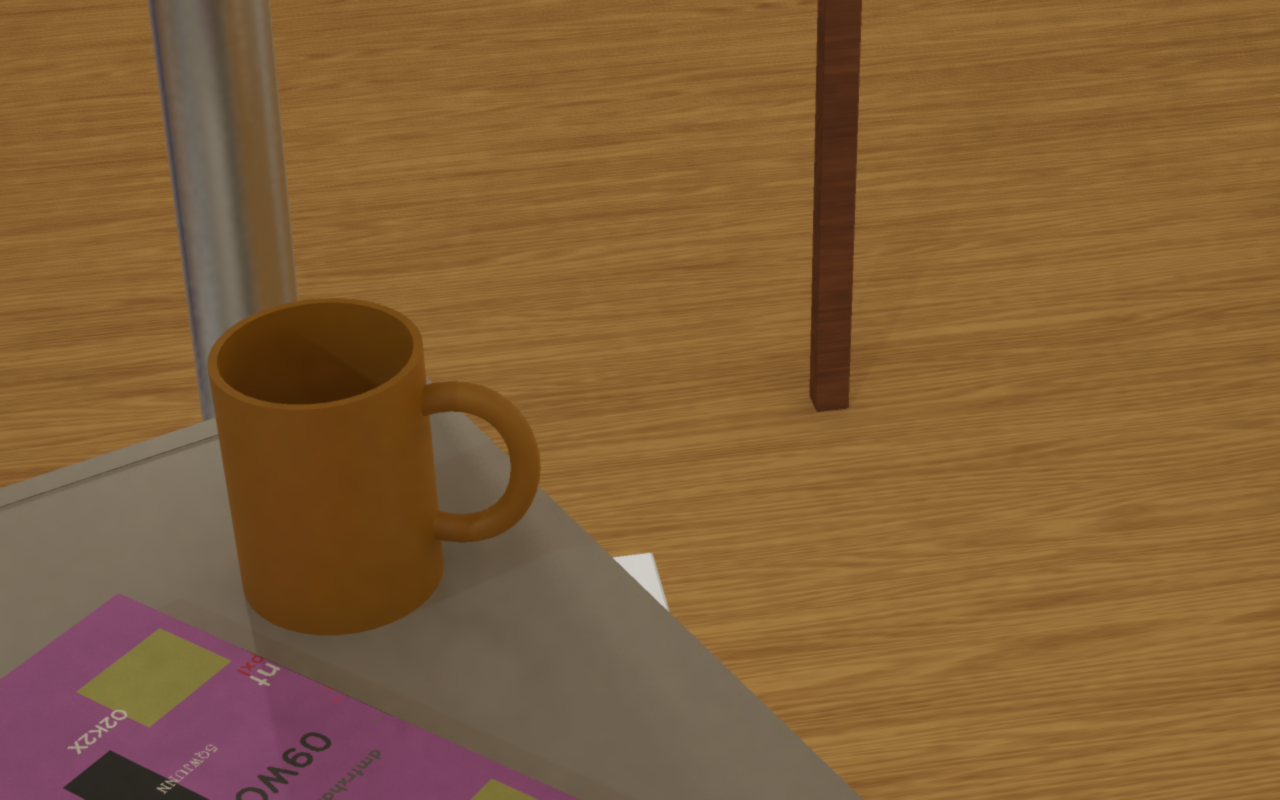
Question: For the log: distance between the mug located at x=346, y=463 and point x=856, y=229? Reply in plain English.
Answer: Close to 3.23 m.

Question: Is point x=143, y=438 farther from the camera than the mug located at x=346, y=463, or is it the other way around? Reply in plain English.
Answer: Point x=143, y=438.

Question: quick check: point x=360, y=505 or point x=856, y=229 closer to cam? Reply in plain English.
Answer: Point x=360, y=505, it seems.

Question: Looking at this photo, is point x=1006, y=547 or point x=420, y=33 farther from where the picture was taken? Reply in plain English.
Answer: Point x=420, y=33 sits farther back.

Question: does point x=696, y=445 sit further than 4.2 m away from the lens
True or false?
Answer: false

Question: is point x=270, y=26 closer than 2 m to the camera
True or false?
Answer: true

